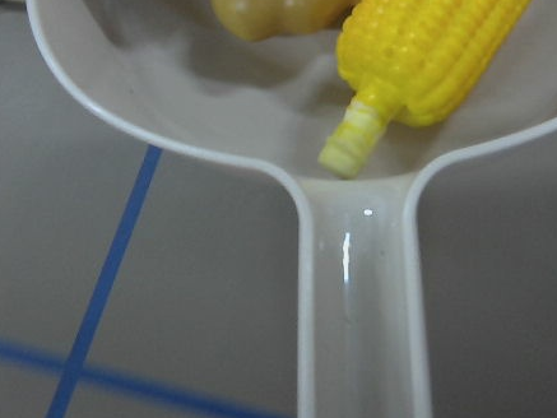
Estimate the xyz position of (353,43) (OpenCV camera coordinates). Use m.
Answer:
(0.024, -0.052, 0.183)

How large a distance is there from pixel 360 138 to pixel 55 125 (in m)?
0.287

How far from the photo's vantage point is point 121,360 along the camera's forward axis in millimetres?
345

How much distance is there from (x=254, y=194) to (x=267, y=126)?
0.503 ft

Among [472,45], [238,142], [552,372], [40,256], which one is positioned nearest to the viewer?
[472,45]

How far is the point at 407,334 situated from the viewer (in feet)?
0.459

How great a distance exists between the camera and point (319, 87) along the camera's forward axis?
21.5cm

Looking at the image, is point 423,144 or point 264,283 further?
point 264,283

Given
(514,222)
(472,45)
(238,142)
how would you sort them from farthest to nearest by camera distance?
(514,222) → (238,142) → (472,45)

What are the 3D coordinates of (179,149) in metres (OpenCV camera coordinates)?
(-0.025, -0.015, 0.154)

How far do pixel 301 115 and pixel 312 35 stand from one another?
1.20 inches

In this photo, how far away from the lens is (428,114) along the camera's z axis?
0.185 meters

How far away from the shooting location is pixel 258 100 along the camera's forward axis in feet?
0.714

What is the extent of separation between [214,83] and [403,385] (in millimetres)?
131

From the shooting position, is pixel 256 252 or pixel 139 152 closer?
pixel 256 252

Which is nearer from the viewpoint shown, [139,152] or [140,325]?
[140,325]

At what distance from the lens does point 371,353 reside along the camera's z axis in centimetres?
14.4

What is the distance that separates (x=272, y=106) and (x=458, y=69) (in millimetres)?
69

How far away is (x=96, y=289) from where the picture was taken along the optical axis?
36.2 cm

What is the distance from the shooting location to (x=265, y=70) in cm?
22.0

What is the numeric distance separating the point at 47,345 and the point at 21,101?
173mm

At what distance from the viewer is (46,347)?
1.164 feet

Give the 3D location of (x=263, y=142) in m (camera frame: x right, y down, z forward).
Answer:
(-0.005, -0.024, 0.212)
